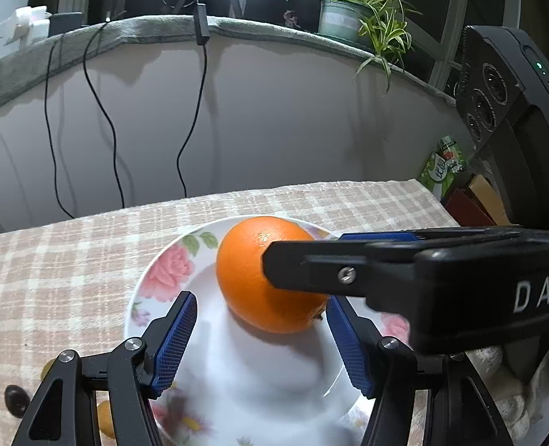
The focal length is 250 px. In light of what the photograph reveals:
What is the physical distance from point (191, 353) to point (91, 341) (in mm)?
75

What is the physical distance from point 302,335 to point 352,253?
10.7 centimetres

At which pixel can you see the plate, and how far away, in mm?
(155, 285), 133 mm

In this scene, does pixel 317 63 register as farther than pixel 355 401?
Yes

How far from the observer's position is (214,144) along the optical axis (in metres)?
0.40

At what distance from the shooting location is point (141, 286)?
0.13 m

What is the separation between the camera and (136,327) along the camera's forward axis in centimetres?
10.8

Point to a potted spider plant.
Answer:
(369, 10)

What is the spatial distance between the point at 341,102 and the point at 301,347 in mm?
455

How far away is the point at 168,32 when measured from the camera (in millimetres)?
237

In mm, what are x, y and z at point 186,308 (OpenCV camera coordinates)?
(-40, 39, 102)

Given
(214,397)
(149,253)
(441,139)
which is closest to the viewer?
(214,397)

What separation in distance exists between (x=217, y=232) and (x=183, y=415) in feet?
0.41

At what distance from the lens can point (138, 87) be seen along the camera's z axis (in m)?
0.28

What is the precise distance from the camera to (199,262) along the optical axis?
0.530ft

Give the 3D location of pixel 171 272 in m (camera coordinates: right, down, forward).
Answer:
(-0.066, 0.032, 0.145)

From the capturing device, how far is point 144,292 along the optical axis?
0.13 m

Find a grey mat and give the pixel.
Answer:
(66, 47)

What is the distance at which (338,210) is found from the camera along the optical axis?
0.28 meters

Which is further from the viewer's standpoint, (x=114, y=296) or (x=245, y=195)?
(x=245, y=195)
